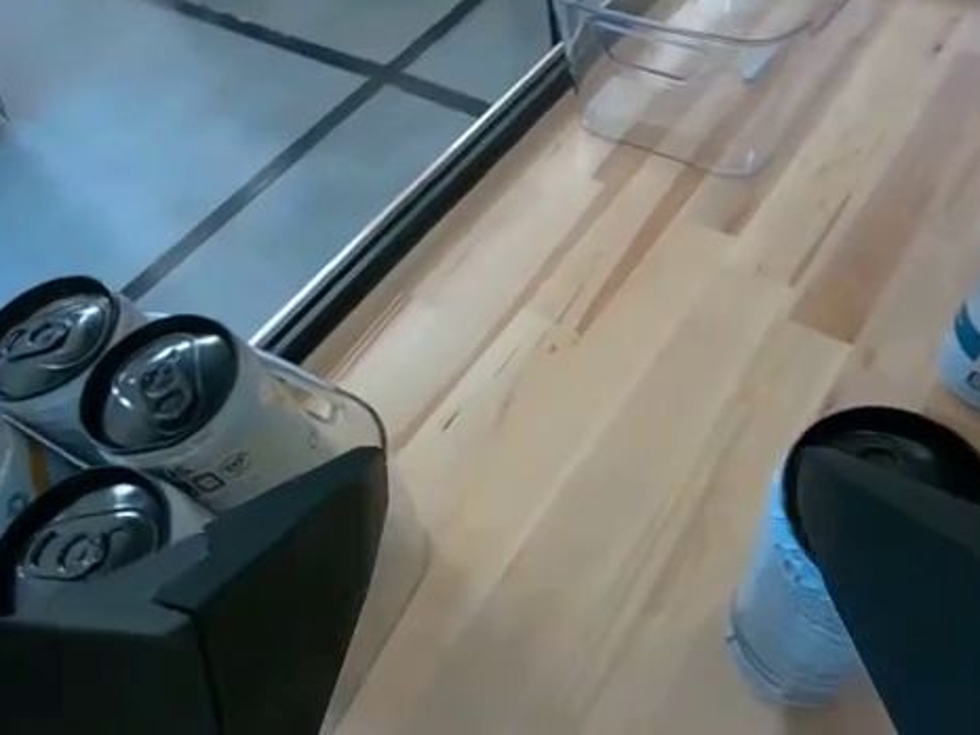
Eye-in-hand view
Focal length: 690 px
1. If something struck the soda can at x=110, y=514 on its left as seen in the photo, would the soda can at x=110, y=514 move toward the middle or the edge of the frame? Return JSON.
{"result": "the middle"}
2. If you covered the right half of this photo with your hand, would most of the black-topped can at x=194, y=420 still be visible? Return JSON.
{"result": "yes"}
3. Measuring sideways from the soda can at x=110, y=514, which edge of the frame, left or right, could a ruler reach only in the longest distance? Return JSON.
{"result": "right"}
